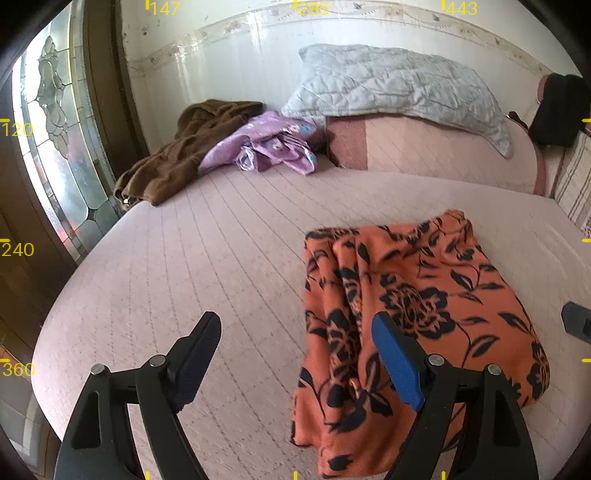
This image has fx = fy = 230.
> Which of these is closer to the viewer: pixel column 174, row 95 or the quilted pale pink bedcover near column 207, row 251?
The quilted pale pink bedcover near column 207, row 251.
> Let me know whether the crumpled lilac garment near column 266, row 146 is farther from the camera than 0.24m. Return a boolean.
True
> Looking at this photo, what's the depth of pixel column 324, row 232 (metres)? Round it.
0.27m.
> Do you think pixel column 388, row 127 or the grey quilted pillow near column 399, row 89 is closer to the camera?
The grey quilted pillow near column 399, row 89.
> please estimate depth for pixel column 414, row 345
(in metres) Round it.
0.09m.
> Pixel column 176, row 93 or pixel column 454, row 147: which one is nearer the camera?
Pixel column 454, row 147.
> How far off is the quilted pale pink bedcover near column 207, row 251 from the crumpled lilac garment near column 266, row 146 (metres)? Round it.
0.28m.
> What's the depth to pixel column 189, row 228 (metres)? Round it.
0.39m.
